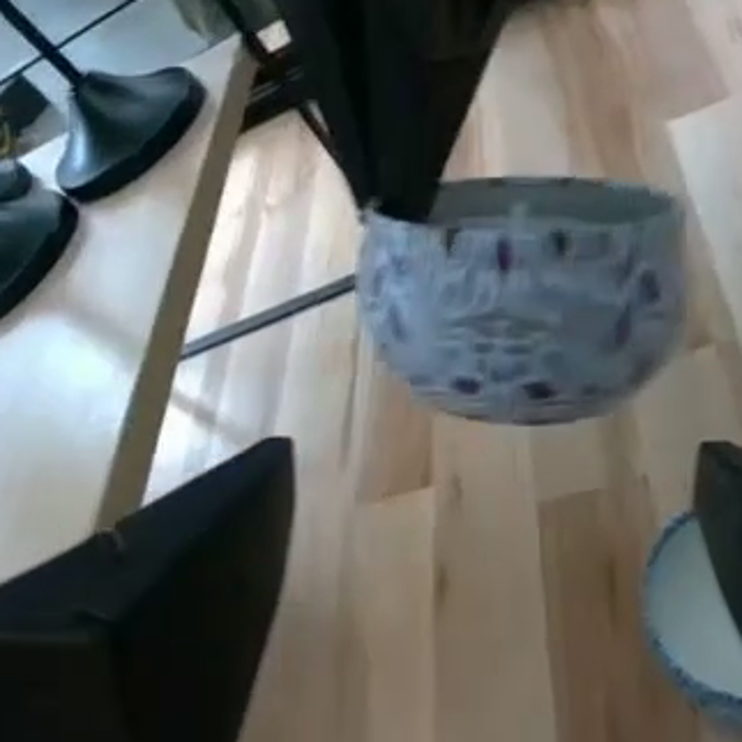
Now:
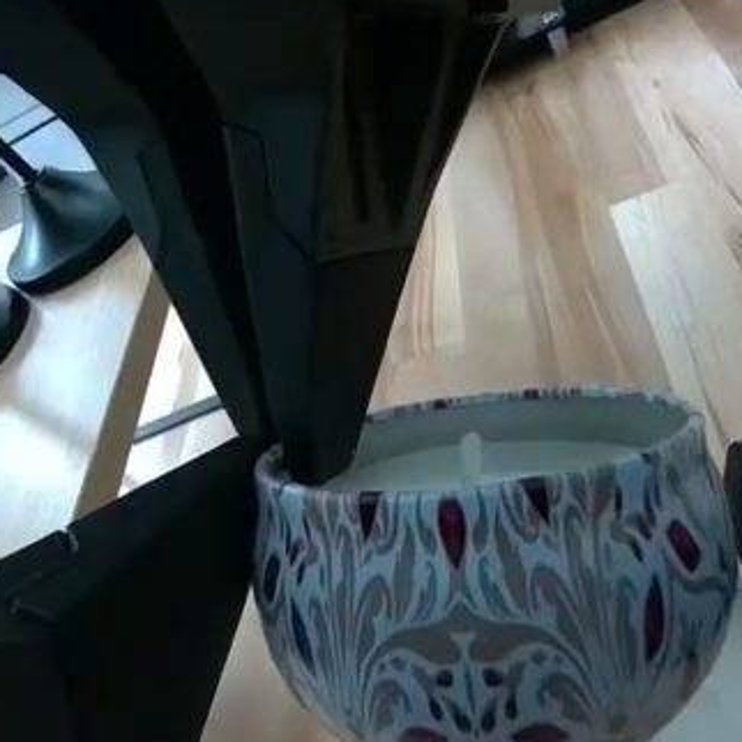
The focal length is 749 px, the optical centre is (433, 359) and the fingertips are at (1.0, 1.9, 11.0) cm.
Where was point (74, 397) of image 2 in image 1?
[124, 299]
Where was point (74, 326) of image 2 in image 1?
[122, 231]
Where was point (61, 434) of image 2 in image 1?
[111, 333]
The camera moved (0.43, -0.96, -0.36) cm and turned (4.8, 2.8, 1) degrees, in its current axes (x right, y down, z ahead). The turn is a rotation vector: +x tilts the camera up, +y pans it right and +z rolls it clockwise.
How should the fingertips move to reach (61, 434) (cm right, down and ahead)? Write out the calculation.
Match in image 1: (111, 333)
Lens distortion: small
With the camera's turn undone = (111, 333) rotated by (-4.8, -2.8, -1) degrees = (66, 402)
Parallax in y = 402 − 434 = -32 px
Pixels from centre = 402 − 359 = 43 px
Depth = (focal length × move down − pixels from centre × move ahead) ÷ parallax = (749 × (-0.96) − 43 × (-0.36)) ÷ (-32) = (-719.04 − (-15.48)) ÷ (-32) = -703.56 ÷ (-32) = 22.0 cm
Right of the camera = (x − centre x) × depth ÷ focal length = (61 − 433) × 22.0 ÷ 749 = -10.9 cm
Down from the camera = (y − centre y) × depth ÷ focal length = (434 − 359) × 22.0 ÷ 749 = 2.2 cm
Offset = (right, down, depth) − fingertips = (-10.9, 2.2, 22.0) − (1.0, 1.9, 11.0) = (-11.9, 0.3, 11.0) cm
Would closing now pinch that exact spot? no
